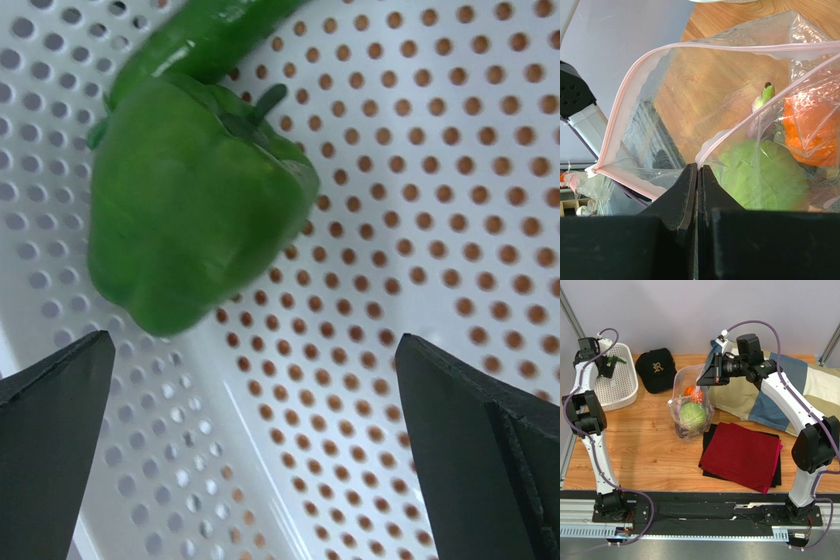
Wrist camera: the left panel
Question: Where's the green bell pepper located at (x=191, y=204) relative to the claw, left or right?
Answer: left

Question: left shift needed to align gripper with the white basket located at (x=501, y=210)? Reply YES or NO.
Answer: NO

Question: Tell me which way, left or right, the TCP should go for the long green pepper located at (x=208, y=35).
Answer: left

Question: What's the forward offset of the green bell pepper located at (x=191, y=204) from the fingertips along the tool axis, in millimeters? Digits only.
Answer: 35

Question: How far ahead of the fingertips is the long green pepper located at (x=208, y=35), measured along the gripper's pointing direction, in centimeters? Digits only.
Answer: 10.3

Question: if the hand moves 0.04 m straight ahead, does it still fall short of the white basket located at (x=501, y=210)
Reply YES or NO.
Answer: YES

